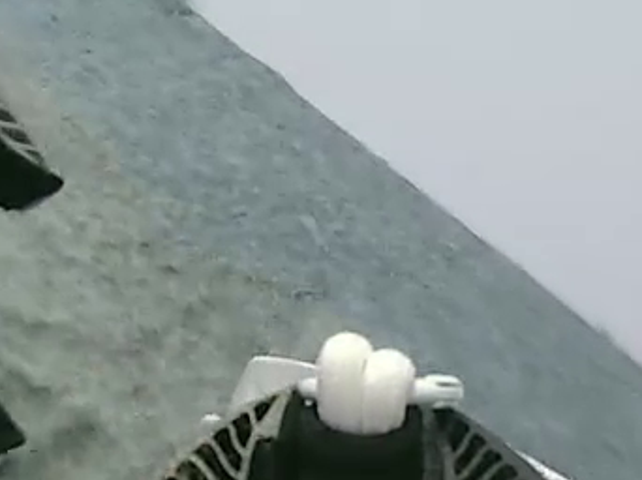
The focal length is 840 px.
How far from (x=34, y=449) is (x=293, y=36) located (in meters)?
0.417

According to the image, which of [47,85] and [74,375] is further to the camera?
[47,85]

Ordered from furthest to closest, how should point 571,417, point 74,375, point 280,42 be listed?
point 280,42
point 571,417
point 74,375

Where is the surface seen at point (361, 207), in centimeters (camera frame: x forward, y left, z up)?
(57.2, -2.7, 2.2)

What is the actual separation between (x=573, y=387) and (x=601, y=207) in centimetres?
12.6

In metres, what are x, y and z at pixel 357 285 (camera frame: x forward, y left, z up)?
(0.497, -0.021, -0.027)

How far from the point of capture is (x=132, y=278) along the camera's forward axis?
0.412 meters

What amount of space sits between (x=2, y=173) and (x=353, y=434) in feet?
0.330

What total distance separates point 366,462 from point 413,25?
0.514 metres

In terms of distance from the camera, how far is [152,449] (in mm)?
345

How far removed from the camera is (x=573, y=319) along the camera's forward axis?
1.884 feet

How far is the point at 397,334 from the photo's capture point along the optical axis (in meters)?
0.476

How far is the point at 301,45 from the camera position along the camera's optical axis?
25.94 inches

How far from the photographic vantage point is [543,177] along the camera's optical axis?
1.889ft

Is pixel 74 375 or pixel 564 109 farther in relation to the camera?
pixel 564 109

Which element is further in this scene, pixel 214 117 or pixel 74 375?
pixel 214 117

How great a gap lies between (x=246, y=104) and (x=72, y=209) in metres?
0.208

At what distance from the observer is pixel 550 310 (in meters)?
0.570

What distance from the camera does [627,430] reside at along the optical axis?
49.7 cm

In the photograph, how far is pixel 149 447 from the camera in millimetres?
345

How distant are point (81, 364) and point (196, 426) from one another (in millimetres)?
54

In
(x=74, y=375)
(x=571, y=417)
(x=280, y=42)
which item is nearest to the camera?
(x=74, y=375)

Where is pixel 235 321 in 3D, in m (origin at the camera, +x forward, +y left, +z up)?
(0.416, 0.041, -0.040)
